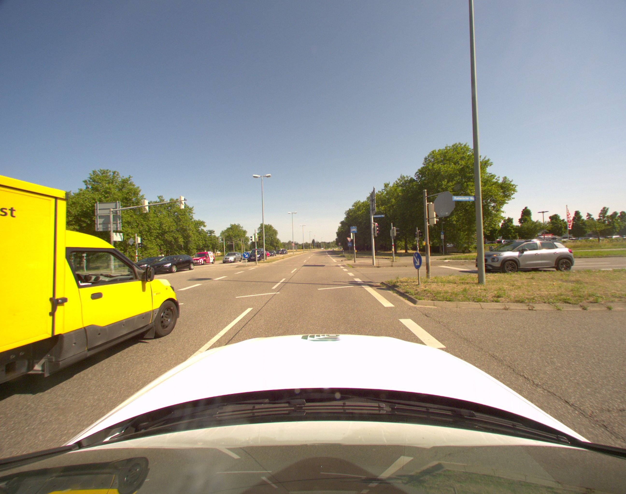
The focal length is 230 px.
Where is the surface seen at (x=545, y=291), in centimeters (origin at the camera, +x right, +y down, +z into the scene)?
(629, 125, 645)

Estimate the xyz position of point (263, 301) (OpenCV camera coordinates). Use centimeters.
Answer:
(-153, 158, 669)

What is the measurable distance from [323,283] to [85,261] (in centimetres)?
798

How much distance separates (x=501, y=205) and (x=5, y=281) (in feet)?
130

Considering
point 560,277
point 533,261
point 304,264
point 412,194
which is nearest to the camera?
point 560,277

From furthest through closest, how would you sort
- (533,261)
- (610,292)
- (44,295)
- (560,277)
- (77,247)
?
1. (533,261)
2. (560,277)
3. (610,292)
4. (77,247)
5. (44,295)

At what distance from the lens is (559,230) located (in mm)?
68396

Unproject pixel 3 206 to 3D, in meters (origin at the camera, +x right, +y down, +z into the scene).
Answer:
(-2.69, -0.33, 2.01)

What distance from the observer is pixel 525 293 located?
6299 mm

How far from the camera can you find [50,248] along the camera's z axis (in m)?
2.45

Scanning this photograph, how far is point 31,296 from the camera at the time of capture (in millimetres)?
2260

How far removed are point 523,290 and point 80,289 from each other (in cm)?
952

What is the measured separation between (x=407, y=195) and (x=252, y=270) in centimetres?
2578

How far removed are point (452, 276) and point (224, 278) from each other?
429 inches

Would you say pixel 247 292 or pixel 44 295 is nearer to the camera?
pixel 44 295

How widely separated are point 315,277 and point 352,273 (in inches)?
103

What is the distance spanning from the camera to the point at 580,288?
6708 millimetres

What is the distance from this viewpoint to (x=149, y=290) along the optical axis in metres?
3.92

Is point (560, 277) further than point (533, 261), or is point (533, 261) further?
point (533, 261)

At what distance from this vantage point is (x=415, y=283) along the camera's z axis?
27.2 feet

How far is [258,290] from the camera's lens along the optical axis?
8664 millimetres

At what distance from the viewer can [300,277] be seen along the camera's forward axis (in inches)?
484

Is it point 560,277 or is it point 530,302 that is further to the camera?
point 560,277
